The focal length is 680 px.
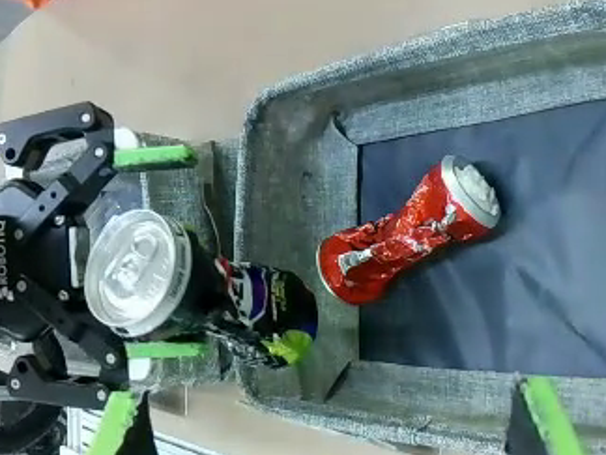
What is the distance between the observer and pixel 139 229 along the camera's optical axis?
29.0cm

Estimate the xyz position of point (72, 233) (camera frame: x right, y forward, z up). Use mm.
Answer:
(-115, 321, -3)

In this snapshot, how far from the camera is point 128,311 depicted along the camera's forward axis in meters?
0.293

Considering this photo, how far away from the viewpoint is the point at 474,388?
41.0cm

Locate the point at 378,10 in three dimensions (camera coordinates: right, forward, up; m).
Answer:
(0.059, 0.507, 0.170)

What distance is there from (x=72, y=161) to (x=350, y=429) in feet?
0.726

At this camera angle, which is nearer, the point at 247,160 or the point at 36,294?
the point at 36,294

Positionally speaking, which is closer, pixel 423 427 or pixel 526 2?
pixel 423 427

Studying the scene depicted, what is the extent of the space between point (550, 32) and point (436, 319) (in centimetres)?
20.1

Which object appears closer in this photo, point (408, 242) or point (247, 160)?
point (408, 242)

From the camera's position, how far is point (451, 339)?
1.402 feet

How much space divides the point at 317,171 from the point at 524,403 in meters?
0.399

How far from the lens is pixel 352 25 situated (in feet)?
1.724

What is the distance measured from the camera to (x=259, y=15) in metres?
0.613

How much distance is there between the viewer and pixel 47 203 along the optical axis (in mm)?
316

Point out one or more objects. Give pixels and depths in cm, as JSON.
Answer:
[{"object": "red can", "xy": [403, 236], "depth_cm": 42.0}]

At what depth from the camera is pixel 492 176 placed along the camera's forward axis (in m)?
0.414

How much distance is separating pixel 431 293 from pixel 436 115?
0.120 metres
